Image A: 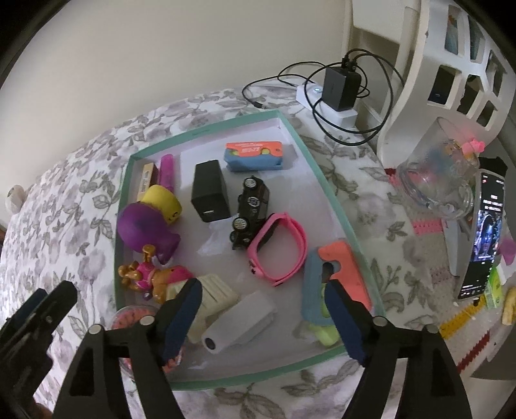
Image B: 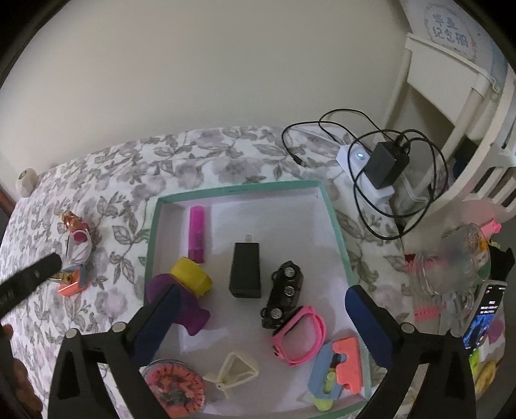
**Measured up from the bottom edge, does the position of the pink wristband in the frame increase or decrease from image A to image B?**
Decrease

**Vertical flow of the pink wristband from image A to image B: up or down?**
Down

